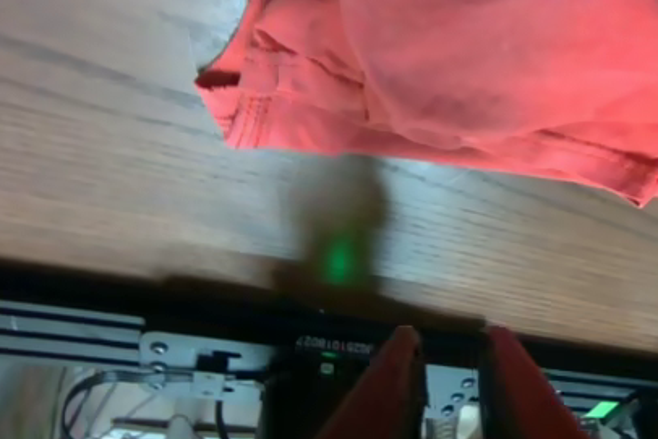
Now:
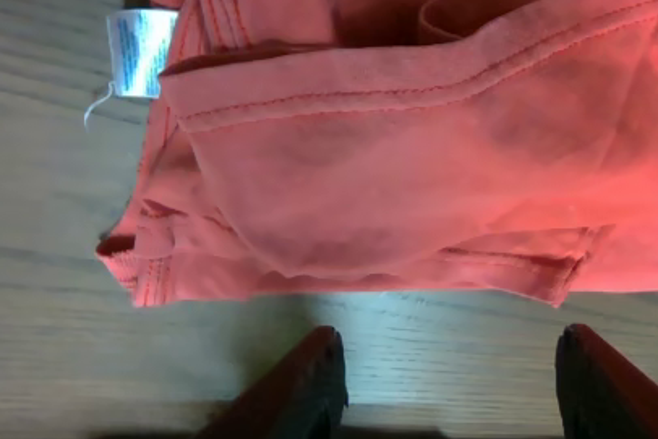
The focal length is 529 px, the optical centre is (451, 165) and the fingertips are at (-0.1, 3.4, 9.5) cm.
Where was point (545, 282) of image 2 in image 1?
[636, 179]
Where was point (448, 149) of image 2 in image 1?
[603, 5]
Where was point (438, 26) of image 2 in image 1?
out of view
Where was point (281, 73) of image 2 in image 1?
out of view
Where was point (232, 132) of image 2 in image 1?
out of view
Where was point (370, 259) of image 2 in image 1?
[481, 124]
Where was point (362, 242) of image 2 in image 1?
[477, 103]
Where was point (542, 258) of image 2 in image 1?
[636, 155]
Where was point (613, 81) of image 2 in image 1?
out of view
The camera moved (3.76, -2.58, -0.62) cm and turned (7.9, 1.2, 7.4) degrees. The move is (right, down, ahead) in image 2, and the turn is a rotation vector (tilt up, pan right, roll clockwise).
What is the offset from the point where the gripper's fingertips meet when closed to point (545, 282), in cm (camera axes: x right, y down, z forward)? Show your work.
Same point in image 1: (636, 179)
Lens distortion: small
Corrected for the turn = (636, 179) rotated by (-7.9, -1.2, -7.4) degrees = (630, 229)
Disparity in x = 630 - 545 = 85 px
Pixels from centre = 630 - 451 = 179 px
Depth = (focal length × move right - pixels from centre × move ahead) / disparity = (529 × 3.76 - 179 × (-0.62)) / 85 = (1989.04 - (-110.98)) / 85 = 2100.02 / 85 = 24.7 cm
Right of the camera = (x - centre x) × depth / focal length = (545 - 451) × 24.7 / 529 = 4.4 cm
Down from the camera = (y - centre y) × depth / focal length = (282 - 165) × 24.7 / 529 = 5.5 cm
Offset = (right, down, depth) - fingertips = (4.4, 5.5, 24.7) - (-0.1, 3.4, 9.5) = (4.5, 2.1, 15.2) cm
Between the fingers? no
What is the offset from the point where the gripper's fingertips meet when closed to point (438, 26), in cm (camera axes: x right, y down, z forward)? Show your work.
Same point in image 1: out of view, so can't triangulate
Depth ≈ 17.9 cm
Right of the camera = (x - centre x) × depth / focal length = (438 - 451) × 17.9 / 529 = -0.4 cm
Down from the camera = (y - centre y) × depth / focal length = (26 - 165) × 17.9 / 529 = -4.7 cm
Offset = (right, down, depth) - fingertips = (-0.4, -4.7, 17.9) - (-0.1, 3.4, 9.5) = (-0.3, -8.1, 8.4) cm
Between the fingers? no
